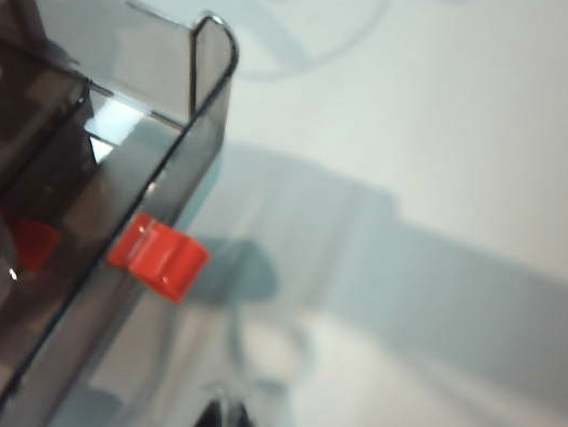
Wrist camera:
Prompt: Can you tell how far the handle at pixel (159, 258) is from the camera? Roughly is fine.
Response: 13cm.

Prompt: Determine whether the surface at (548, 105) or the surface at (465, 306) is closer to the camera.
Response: The surface at (465, 306).

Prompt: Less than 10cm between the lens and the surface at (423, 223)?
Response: Nope.

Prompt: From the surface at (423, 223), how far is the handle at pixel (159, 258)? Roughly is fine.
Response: 16cm.

